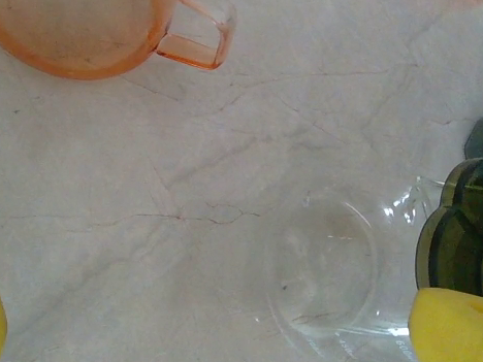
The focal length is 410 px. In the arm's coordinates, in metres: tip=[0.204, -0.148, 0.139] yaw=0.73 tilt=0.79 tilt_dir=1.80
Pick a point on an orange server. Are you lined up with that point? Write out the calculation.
Orange server: at (75, 23)
Spot straight below the gripper: (99, 278)
Offset right in the picture ≈ -0.020 m
Offset up in the picture ≈ 0.133 m
Picture right, in the arm's axes = (cos(yaw), sin(yaw)) = (cos(0.73), sin(0.73)) = (0.745, 0.667)
Picture up, in the arm's axes = (-sin(yaw), cos(yaw)) = (-0.667, 0.745)
Move = offset right × picture right + offset up × picture up = -0.020 × (0.745, 0.667) + 0.133 × (-0.667, 0.745) = (-0.104, 0.086) m
New position = tip + move = (0.204, -0.148) + (-0.104, 0.086) = (0.100, -0.062) m
Distance to move = √((-0.104)² + 0.086²) = 0.135 m
Lined up (within 0.02 m)? 0.135 ≥ 0.02, so no
